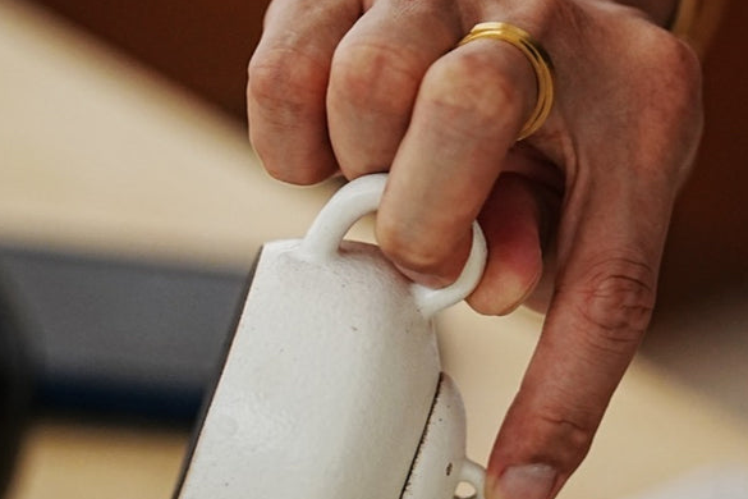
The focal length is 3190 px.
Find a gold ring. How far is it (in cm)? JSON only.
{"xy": [533, 63], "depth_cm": 58.6}
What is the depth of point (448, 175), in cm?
56.0
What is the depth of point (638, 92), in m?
0.611
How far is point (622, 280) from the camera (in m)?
0.594
